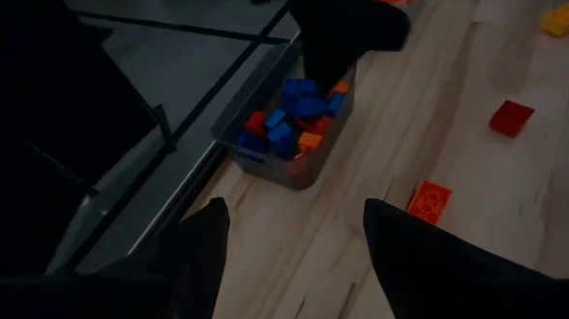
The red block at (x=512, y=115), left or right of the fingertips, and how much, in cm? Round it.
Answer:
28 cm right
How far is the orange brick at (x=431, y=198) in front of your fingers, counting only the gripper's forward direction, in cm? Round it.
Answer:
21 cm
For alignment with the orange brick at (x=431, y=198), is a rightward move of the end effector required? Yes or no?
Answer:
Yes
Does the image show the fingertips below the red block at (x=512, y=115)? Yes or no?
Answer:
Yes
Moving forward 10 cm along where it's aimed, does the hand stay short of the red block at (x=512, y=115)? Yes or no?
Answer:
Yes
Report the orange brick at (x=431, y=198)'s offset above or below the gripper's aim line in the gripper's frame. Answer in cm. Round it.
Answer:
10 cm down
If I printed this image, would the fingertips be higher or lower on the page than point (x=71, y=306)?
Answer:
Higher
